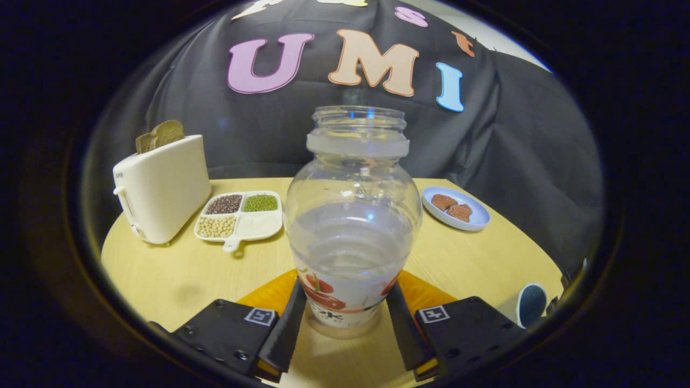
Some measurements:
Question: Using depth, how far is the spot at pixel (434, 94) from the spot at pixel (220, 155)?
A. 16.2 inches
B. 7.7 inches
C. 72.4 inches
D. 34.3 inches
Answer: D

Question: How much more distant from the viewpoint is the spot at pixel (220, 155) than the spot at pixel (460, 208)?
A. 1.6 inches
B. 6.1 inches
C. 3.1 inches
D. 0.8 inches
Answer: C

Question: Camera-to-spot at pixel (349, 250) range?
A. 2.7 inches
B. 0.5 inches
C. 1.6 inches
D. 0.9 inches
Answer: A

Question: The spot at pixel (322, 173) is how far from the camera?
A. 5.9 inches
B. 2.8 inches
Answer: B

Question: Does the camera see the spot at pixel (434, 94) at a greater distance than the spot at pixel (326, 125)?
A. No
B. Yes
Answer: B

